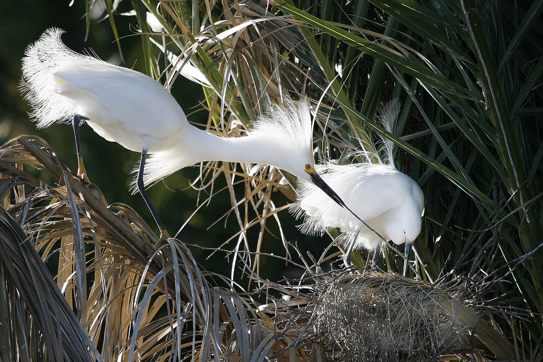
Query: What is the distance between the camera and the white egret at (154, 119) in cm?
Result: Roughly 113.4 cm from the viewpoint.
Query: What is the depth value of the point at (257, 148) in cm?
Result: Roughly 124.0 cm.
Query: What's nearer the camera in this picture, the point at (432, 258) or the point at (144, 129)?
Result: The point at (144, 129) is closer to the camera.
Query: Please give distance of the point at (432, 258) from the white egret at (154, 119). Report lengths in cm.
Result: Looks like 59.2 cm.
